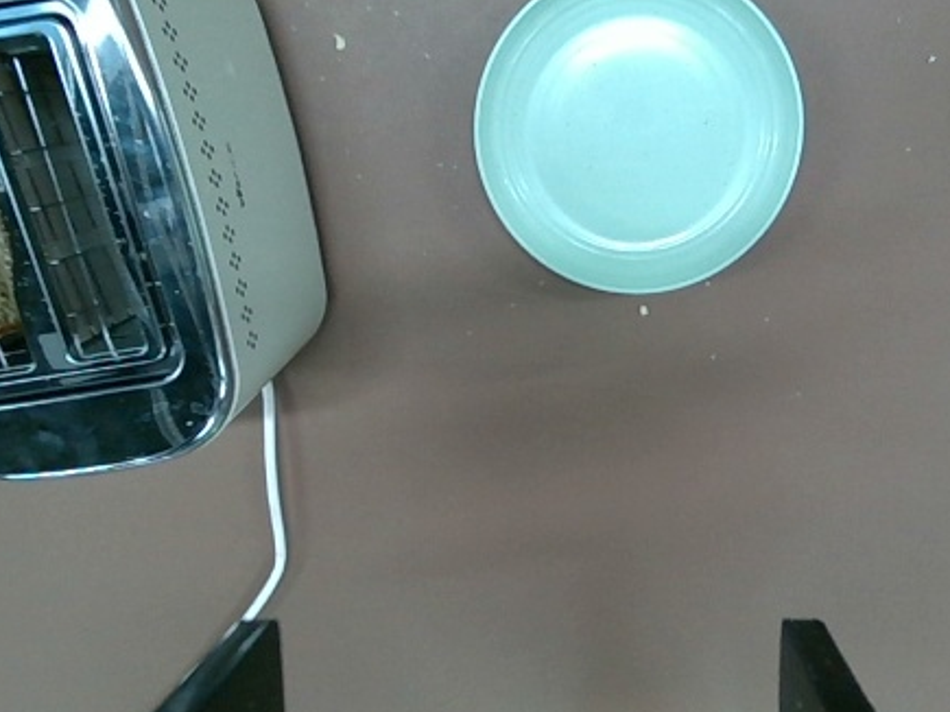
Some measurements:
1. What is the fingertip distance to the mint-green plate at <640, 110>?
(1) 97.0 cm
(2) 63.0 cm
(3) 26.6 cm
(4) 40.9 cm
(4) 40.9 cm
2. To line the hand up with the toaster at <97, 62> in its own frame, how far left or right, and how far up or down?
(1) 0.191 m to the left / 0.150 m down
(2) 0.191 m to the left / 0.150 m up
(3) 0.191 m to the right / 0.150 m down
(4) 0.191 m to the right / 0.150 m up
(2) 0.191 m to the left / 0.150 m up
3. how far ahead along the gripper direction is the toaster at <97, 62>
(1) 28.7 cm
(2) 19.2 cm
(2) 19.2 cm
